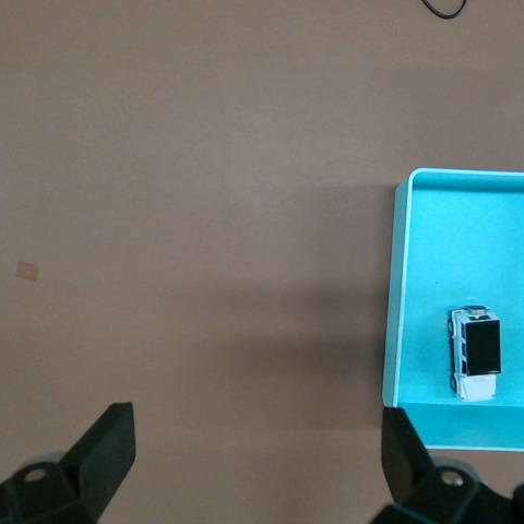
1. Relative to the gripper, how far over to the left or right is the white jeep toy at (475,354)? I need it in cm.
right 24.6
2. Looking at this frame, how far are the fingertips from the turquoise bin at (396,295)? I need it in cm. Digits only.
36.5
3. If the end effector travels 83 centimetres straight along where it's pointed, does it stop short of the white jeep toy at (475,354)? (Y/N)
N
